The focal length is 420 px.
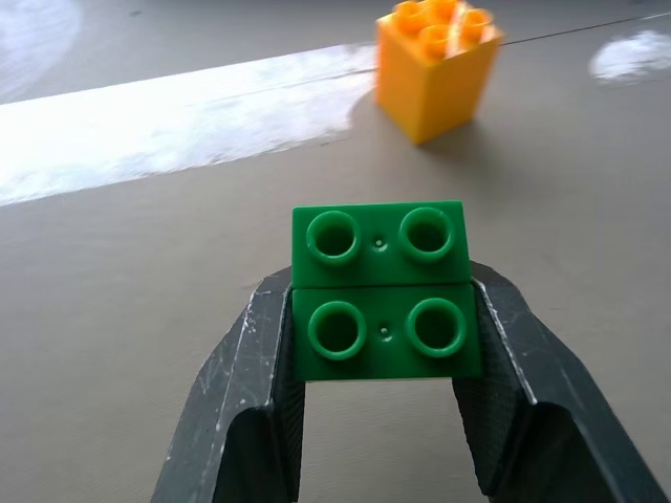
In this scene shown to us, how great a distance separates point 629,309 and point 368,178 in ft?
0.31

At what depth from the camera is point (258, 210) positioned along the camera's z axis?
150 mm

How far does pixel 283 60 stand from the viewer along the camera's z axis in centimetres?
19.0

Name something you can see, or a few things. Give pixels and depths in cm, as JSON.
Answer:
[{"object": "green cube", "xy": [382, 291], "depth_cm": 7.4}]

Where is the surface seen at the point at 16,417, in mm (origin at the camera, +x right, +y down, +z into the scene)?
(-90, 47, 115)

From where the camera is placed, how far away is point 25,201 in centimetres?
15.7

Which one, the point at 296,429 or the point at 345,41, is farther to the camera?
the point at 345,41

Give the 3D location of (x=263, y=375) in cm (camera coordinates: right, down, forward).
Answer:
(-1.0, 1.8, 6.1)

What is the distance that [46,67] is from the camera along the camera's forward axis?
0.20m

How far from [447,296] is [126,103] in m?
0.17

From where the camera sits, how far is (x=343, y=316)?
7.2cm

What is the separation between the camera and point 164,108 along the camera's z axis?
18.0cm

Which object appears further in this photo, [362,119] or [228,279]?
[362,119]

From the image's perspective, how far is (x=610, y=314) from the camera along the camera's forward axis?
125 mm

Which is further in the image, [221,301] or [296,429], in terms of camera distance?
[221,301]

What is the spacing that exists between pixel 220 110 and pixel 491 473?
16.5cm

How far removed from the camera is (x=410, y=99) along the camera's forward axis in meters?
0.15

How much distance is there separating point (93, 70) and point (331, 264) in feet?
0.62
